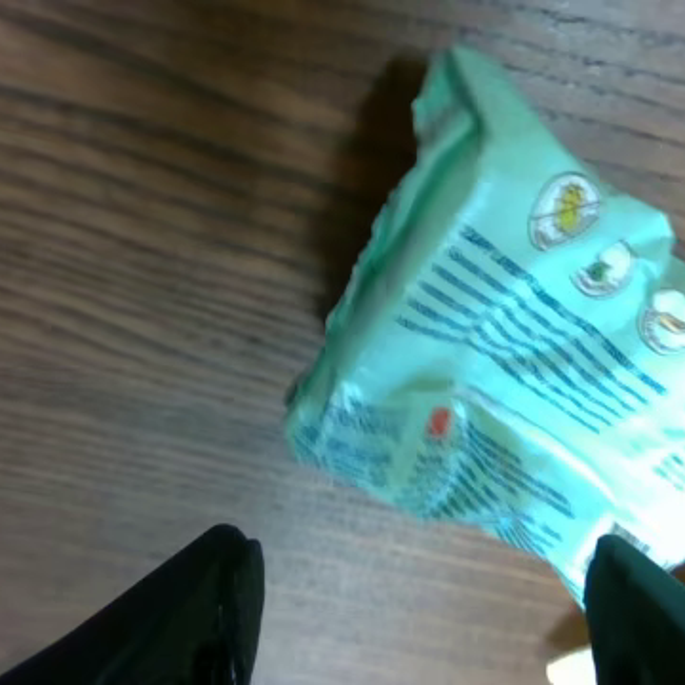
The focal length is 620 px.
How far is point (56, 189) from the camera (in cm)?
11.8
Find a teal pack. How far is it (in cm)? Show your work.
Pixel: (550, 396)
Opposite edges: (415, 513), (668, 227)
Size in the image = sqrt((668 - 415)^2 + (513 - 227)^2) = 382 px
True size ≈ 7.1 cm
Depth = focal length * true size / size in the image = 620 * 7.1 / 382 = 11.5 cm
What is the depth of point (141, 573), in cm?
16.3
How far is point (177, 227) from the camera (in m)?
0.122
